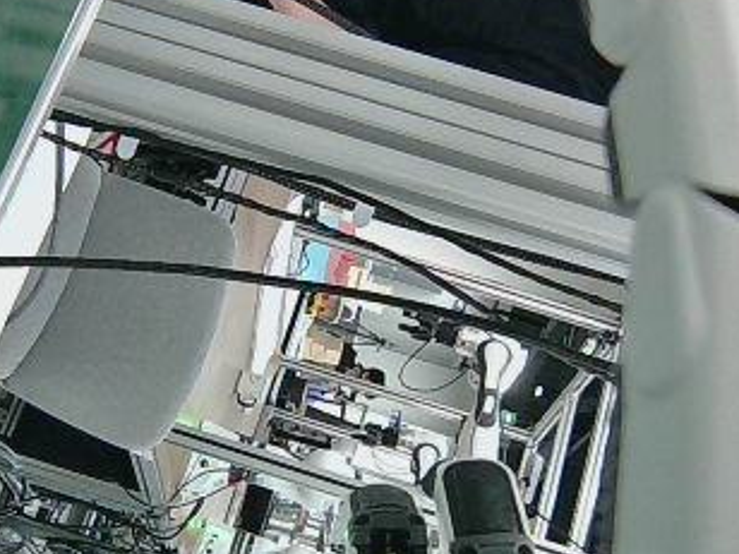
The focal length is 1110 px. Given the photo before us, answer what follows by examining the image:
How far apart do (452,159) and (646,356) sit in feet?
1.28

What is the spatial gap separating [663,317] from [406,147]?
39.1cm

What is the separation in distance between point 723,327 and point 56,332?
5.595ft

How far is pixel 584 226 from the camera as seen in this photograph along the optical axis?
457 mm

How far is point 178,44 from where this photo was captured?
47.4 centimetres

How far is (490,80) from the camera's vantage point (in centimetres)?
48.3

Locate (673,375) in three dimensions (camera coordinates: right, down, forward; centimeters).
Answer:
(2.0, 0.7, 7.7)

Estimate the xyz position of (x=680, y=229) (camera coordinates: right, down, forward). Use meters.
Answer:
(0.021, -0.003, 0.080)

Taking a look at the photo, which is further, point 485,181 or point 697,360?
point 485,181

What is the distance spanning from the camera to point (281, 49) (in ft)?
1.58

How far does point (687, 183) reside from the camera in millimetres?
80

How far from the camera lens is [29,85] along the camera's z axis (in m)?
0.29

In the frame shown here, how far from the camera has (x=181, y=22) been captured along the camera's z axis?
18.84 inches

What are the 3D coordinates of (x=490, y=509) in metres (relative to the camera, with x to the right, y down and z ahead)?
(0.026, 0.049, 0.233)

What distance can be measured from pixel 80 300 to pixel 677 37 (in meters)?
1.69

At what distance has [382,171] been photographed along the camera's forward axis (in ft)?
1.51

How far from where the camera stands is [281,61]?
0.47 m

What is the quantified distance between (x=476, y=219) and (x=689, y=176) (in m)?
0.39
